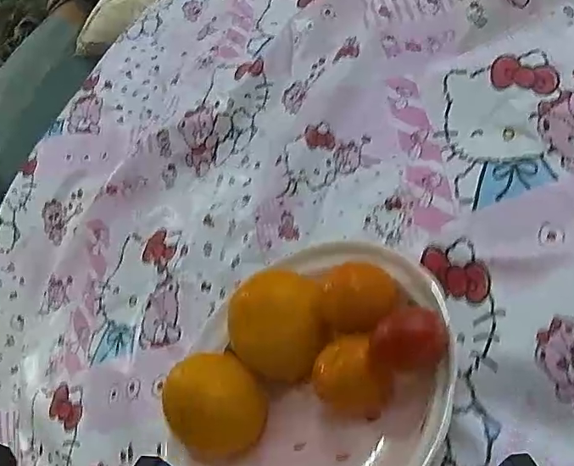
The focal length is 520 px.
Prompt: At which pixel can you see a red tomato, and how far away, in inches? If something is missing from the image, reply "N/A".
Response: (411, 337), 9.1 inches

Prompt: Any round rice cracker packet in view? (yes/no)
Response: No

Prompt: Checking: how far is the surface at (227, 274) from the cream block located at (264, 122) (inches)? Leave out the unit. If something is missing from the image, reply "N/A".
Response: N/A

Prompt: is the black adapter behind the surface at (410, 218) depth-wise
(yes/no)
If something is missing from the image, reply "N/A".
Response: N/A

